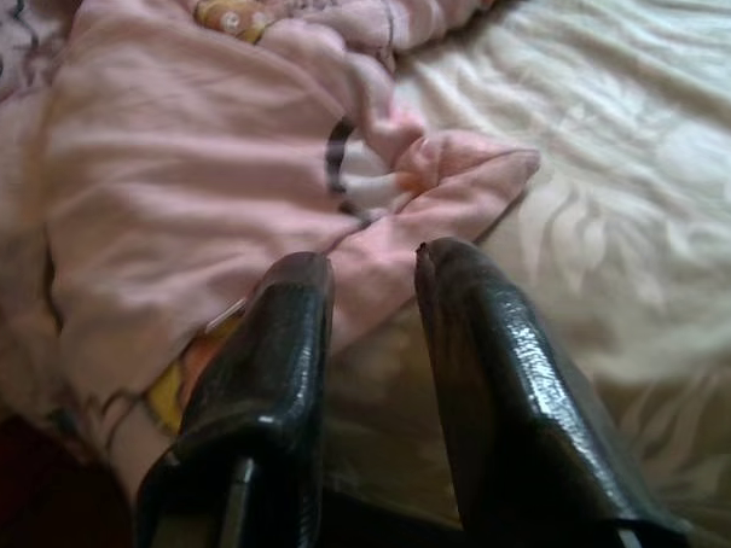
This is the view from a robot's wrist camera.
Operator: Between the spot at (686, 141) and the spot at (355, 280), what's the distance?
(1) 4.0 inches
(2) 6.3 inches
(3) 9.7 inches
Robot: 3
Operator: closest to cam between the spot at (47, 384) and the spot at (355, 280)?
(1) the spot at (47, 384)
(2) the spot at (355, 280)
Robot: 2
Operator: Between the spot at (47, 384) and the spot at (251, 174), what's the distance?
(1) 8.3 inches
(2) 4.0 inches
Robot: 1
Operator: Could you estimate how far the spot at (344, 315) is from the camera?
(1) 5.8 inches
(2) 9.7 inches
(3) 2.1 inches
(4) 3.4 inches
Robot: 2
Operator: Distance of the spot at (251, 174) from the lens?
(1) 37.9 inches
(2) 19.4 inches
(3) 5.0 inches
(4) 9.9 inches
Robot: 4
